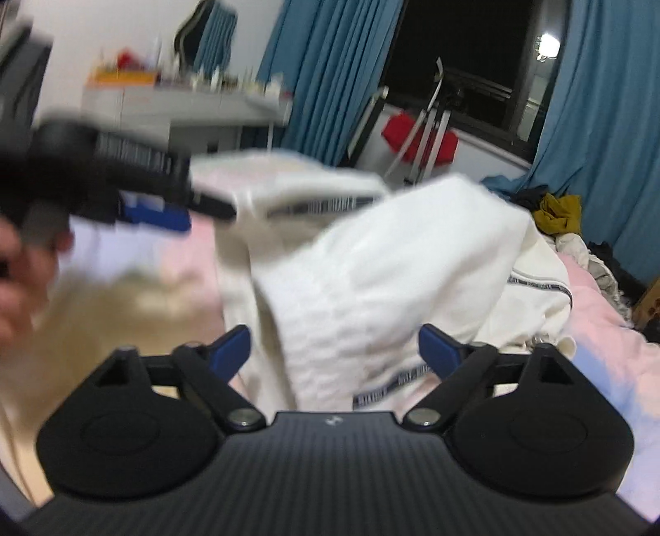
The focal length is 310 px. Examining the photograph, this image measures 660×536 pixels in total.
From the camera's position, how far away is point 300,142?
2.02m

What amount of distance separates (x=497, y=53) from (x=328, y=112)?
46.45 inches

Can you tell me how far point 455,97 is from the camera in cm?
113.0

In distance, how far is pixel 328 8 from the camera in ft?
5.31

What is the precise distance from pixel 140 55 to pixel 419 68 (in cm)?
176.3

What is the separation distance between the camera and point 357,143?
4.345 ft

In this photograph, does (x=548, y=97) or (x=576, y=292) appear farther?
(x=548, y=97)

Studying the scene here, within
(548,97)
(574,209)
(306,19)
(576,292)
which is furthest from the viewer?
(306,19)

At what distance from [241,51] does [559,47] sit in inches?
84.85

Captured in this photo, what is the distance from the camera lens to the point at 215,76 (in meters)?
1.59

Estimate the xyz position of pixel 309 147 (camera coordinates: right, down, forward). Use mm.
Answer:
(-192, -770, 1991)

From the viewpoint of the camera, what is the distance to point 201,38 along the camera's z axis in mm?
1472

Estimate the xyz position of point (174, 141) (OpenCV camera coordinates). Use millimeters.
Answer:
(-1025, -745, 1628)

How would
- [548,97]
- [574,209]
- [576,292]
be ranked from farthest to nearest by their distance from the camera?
[548,97], [574,209], [576,292]

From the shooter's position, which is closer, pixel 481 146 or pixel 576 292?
pixel 576 292

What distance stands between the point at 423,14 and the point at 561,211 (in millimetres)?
1553

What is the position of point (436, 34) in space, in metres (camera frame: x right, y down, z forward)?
(0.640, -1.462, 1.518)

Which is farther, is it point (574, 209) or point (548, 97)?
point (548, 97)

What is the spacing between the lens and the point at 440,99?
50.42 inches

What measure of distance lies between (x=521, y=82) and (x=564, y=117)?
46.9 cm

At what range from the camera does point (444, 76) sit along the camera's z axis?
1.20 m

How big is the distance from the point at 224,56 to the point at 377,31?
3.421 ft

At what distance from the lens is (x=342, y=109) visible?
180.4 cm
